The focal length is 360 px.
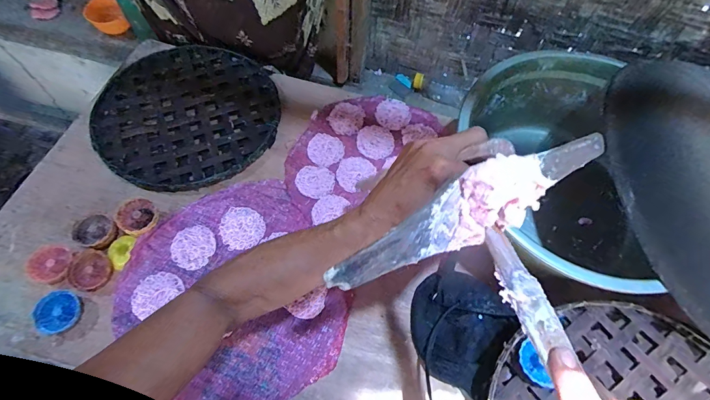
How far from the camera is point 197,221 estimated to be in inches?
24.61

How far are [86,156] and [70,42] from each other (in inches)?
24.16

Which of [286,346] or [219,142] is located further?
[219,142]

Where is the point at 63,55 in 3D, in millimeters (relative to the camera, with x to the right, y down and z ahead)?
(-806, -401, 1005)

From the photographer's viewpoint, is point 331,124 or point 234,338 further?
point 331,124

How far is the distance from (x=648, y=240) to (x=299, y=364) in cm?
50.2

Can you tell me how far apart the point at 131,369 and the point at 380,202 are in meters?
0.240

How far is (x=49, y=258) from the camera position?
55.6cm

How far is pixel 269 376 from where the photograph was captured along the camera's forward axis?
1.741 ft

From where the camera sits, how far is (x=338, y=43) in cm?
79.8

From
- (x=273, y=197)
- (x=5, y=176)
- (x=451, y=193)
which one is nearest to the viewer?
(x=451, y=193)

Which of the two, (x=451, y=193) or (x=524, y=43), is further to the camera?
(x=524, y=43)

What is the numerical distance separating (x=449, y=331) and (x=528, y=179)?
1.145ft

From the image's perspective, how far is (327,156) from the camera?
2.335 feet

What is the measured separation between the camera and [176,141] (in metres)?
0.694

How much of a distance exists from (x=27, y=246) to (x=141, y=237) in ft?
0.594

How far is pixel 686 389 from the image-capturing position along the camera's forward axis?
0.463 m

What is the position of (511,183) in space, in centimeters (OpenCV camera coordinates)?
(12.1, -1.3, 28.1)

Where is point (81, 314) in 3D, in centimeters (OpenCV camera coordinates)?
(-40.3, 17.0, 53.6)

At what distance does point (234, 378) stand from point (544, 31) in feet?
2.782

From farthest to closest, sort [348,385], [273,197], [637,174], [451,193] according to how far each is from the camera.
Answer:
[273,197] → [348,385] → [637,174] → [451,193]

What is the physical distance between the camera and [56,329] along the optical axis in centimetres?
52.1

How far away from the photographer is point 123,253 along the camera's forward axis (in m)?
0.566
